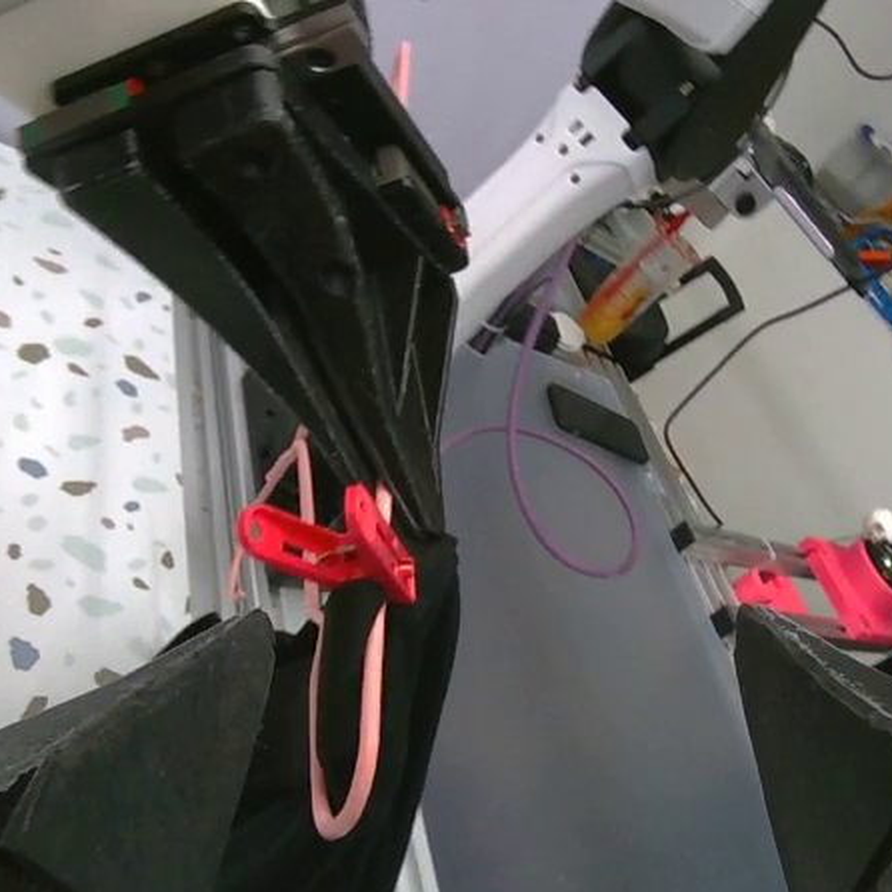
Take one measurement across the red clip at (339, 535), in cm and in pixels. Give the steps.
Actual span ~ 3.9 cm
Opposite edges: (240, 514), (404, 549)
Span in the image = sqrt((404 - 240)**2 + (549 - 514)**2) = 168 px
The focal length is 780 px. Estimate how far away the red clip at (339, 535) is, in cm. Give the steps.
Distance = focal length * actual span / span in the image = 780 * 3.9 / 168 = 18.1 cm
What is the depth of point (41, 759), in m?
0.079
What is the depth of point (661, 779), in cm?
63.4
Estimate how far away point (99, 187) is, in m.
0.157
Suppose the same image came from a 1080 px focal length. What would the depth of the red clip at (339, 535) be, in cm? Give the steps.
Distance = focal length * actual span / span in the image = 1080 * 3.9 / 168 = 25.1 cm
